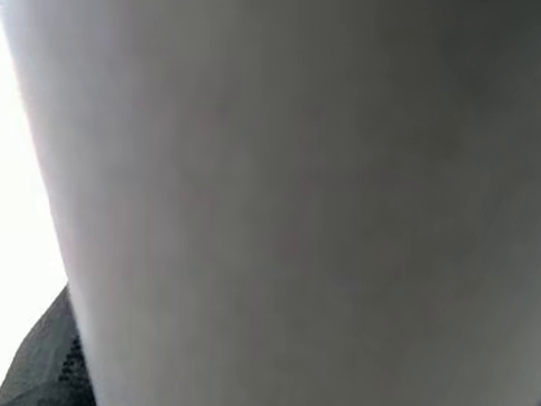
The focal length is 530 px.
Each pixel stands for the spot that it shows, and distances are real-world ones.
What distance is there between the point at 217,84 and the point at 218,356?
27 mm

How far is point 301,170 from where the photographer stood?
0.04 meters

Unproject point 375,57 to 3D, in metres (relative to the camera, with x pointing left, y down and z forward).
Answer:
(-0.007, -0.010, 0.038)

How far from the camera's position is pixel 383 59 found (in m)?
0.04

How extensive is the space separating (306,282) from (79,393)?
0.03 m

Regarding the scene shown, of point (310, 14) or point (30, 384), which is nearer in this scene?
point (310, 14)

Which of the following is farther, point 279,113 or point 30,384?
point 30,384

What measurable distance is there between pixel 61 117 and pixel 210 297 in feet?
0.07

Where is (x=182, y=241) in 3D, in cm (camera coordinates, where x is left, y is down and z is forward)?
(0.8, 0.3, 4.6)

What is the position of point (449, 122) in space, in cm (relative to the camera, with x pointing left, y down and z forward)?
(-1.3, -0.6, 4.1)

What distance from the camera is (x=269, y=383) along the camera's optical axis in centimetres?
5.4

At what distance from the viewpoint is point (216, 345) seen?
52 millimetres

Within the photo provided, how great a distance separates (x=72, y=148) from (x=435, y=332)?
0.04m

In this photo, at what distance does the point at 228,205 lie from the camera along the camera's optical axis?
0.04 metres

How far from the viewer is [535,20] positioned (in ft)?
0.12

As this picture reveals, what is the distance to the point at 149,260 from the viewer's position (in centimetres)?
4.8

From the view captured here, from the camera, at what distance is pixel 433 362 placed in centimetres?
5.3

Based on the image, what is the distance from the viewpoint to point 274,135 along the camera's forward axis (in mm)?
41
